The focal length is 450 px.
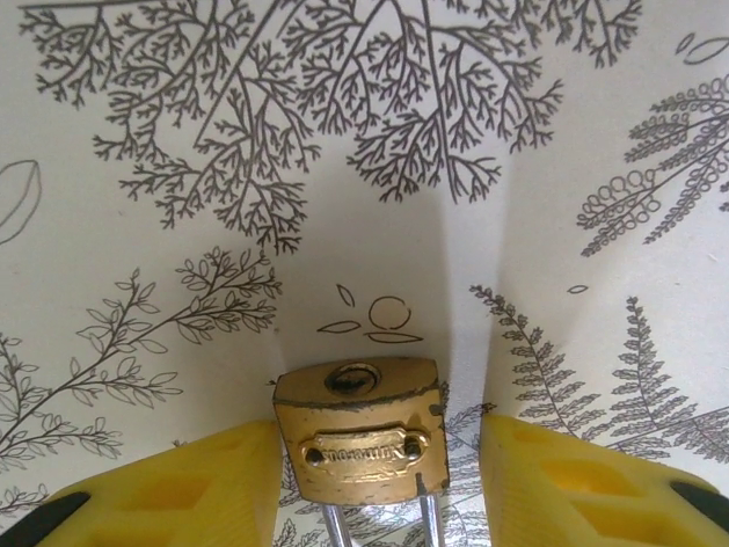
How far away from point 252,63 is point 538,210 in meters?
0.050

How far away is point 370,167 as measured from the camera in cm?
7.2

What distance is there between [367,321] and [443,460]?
0.094 ft

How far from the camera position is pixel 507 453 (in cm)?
7.3

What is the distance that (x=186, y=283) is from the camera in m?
0.081

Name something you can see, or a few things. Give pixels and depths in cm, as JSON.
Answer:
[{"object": "brass padlock", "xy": [361, 431], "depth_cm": 7.7}]

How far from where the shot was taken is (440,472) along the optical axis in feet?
0.268

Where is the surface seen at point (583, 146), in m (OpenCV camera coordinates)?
(0.034, -0.020, 0.069)

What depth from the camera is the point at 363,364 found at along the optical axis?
3.35 inches

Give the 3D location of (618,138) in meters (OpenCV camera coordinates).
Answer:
(0.039, -0.021, 0.069)

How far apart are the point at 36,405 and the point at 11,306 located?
0.077ft

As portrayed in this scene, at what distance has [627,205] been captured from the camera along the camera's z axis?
73mm

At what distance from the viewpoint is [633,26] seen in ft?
0.204

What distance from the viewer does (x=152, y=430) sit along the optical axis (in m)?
0.096

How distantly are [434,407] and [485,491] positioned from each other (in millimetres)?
23

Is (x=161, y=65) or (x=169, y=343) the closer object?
(x=161, y=65)

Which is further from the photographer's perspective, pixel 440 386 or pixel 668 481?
pixel 440 386
